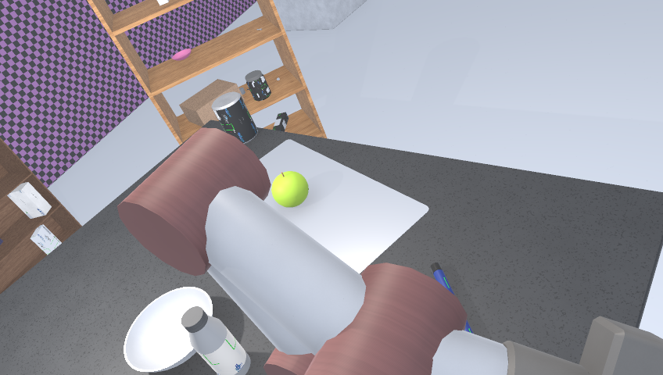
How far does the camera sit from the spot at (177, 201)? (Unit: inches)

13.0 inches.

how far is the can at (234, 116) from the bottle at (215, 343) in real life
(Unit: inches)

24.3 inches.

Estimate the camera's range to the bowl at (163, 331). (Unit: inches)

29.2 inches.

